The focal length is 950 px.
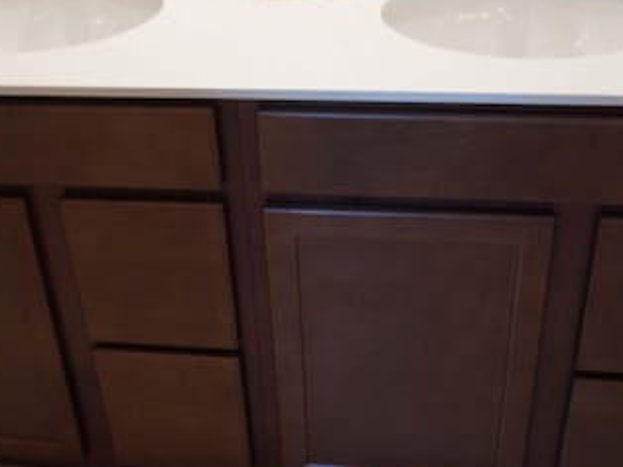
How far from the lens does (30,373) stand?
1.45 m

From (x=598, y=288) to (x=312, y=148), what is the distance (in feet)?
1.34

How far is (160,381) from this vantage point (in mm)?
1414

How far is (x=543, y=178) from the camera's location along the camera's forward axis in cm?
114

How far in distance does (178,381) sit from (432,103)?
1.92 ft

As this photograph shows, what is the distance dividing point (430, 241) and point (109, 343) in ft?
1.67

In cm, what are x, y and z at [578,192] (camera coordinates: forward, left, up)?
(115, -32, 5)

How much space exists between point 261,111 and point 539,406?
591 mm

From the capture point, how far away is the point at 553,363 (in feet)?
4.30

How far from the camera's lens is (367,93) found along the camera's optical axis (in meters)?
1.10

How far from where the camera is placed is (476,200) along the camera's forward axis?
1181mm

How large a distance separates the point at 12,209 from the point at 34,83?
20 cm

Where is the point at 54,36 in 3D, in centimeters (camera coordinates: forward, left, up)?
(153, 42, 32)

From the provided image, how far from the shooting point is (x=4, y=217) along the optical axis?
1276 mm

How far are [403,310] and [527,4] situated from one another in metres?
0.51

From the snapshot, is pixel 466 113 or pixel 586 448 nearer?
pixel 466 113

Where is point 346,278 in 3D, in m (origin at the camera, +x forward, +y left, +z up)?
(1.27, -0.05, -0.06)

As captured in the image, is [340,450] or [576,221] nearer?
[576,221]

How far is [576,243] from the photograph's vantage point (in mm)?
1197

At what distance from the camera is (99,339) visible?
4.55 ft
